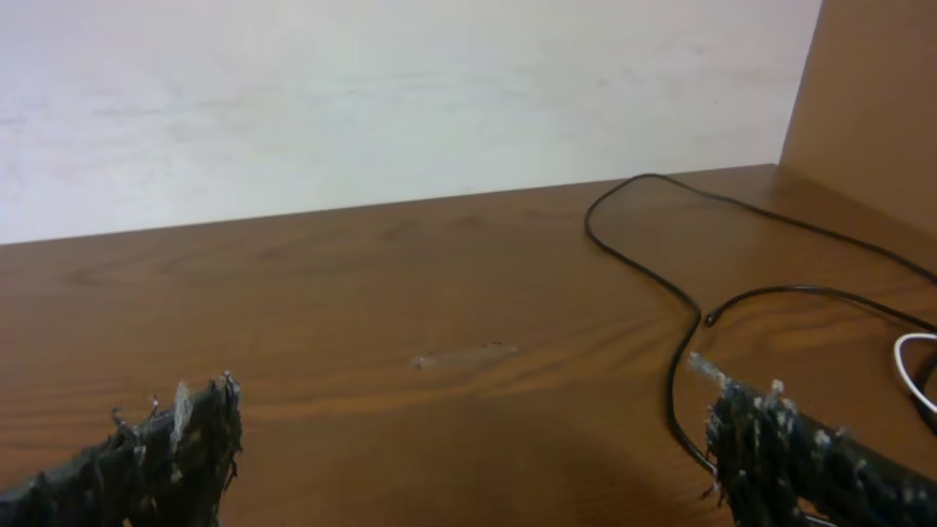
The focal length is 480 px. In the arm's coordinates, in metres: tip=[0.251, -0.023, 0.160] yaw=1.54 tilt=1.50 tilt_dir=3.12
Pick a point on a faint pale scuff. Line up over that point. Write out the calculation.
Faint pale scuff: pixel (461, 356)
Where the gripper would land: below the image
Error right in the image: about -0.015 m
Error up in the image: about 0.219 m
Image right, in the arm's axes = (cos(yaw), sin(yaw)) = (cos(1.54), sin(1.54)) = (0.031, 1.000)
Image up, in the arm's axes = (-sin(yaw), cos(yaw)) = (-1.000, 0.031)
Move = error right * image right + error up * image up = -0.015 * (0.031, 1.000) + 0.219 * (-1.000, 0.031) = (-0.219, -0.008) m
Goal = tip + move = (0.251, -0.023) + (-0.219, -0.008) = (0.032, -0.031) m
Distance to move = sqrt((-0.219)^2 + (-0.008)^2) = 0.219 m
Lined up before moving (within 0.02 m)? 0.219 >= 0.02, so no
